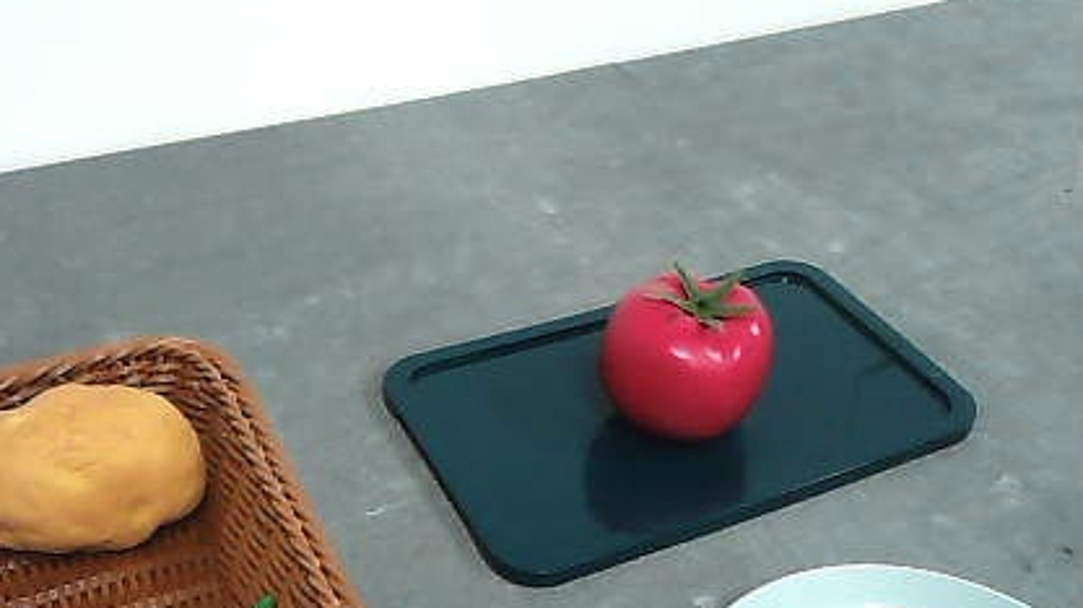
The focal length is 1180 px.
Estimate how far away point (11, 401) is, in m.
0.478
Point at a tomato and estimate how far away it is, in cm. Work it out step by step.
Location: (684, 341)
Edges: (603, 338), (766, 369)
Size in pixels = √((766 − 603)² + (369 − 338)²) = 166 px
True size ≈ 7.7 cm
Distance from the camera = focal length × true size ÷ size in pixels = 1180 × 7.7 ÷ 166 = 54.7 cm
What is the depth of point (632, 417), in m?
0.558
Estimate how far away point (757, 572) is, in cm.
51.1
